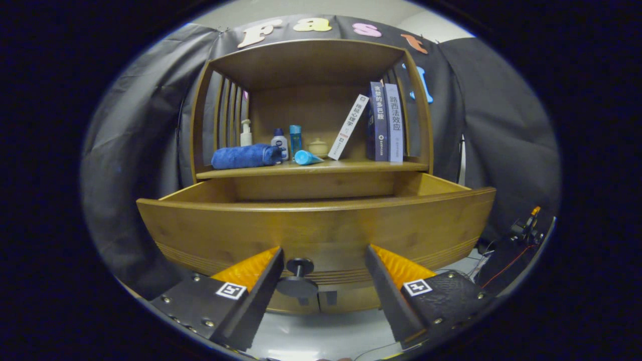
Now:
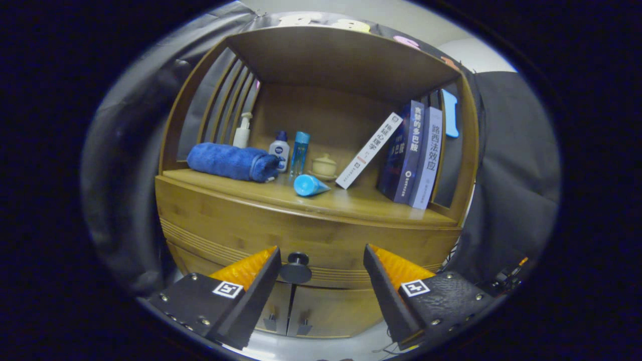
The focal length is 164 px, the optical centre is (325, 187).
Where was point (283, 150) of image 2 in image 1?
[282, 143]
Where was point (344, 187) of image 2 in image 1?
[335, 159]
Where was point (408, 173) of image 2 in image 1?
[381, 137]
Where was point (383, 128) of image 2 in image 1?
[355, 108]
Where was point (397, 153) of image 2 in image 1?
[371, 124]
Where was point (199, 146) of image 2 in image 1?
[218, 151]
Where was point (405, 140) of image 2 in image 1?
[372, 112]
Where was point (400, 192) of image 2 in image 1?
[379, 152]
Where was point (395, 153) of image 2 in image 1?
[370, 124]
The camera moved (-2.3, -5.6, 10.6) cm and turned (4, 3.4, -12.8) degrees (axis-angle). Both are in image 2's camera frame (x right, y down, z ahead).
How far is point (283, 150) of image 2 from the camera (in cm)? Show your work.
In image 1: (282, 143)
Lens distortion: too large to triangulate
Estimated depth ≈ 45.7 cm
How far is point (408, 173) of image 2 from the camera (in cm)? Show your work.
In image 1: (381, 137)
Lens distortion: too large to triangulate
Estimated depth ≈ 31.5 cm
